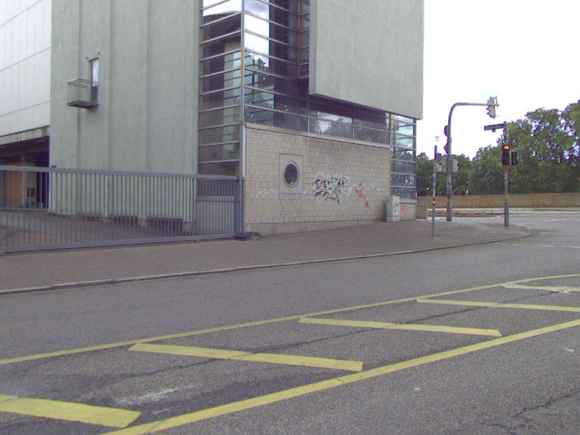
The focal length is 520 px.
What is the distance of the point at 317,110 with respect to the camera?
67.8 feet

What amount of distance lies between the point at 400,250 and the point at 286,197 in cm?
636

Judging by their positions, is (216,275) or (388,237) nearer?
(216,275)

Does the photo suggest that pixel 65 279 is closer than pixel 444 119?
Yes

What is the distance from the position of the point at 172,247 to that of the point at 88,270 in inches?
145

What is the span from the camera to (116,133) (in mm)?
22258

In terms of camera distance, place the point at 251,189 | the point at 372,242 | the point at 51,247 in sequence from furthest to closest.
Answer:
the point at 251,189 → the point at 372,242 → the point at 51,247

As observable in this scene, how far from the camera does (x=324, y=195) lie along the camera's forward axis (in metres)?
21.0

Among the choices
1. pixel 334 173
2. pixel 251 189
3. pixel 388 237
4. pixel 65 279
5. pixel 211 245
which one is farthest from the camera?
pixel 334 173

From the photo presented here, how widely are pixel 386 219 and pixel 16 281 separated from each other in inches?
651

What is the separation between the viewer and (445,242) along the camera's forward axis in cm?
1574

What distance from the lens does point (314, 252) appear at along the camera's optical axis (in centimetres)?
1297

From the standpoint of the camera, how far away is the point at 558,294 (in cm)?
766

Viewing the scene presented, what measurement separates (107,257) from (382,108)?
1495cm

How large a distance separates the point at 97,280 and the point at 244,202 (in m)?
8.96

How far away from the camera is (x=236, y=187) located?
56.0 feet

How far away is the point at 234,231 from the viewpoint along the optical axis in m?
16.7

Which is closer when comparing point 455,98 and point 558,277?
point 558,277

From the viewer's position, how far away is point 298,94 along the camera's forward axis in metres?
19.7

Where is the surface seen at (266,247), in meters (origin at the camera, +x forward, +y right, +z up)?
(14.02, -0.67, -0.75)

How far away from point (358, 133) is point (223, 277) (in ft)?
48.7

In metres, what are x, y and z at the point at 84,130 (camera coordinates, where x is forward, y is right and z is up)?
(24.14, -9.83, 4.01)

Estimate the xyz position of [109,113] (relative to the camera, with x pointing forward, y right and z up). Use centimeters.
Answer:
(2260, -806, 445)
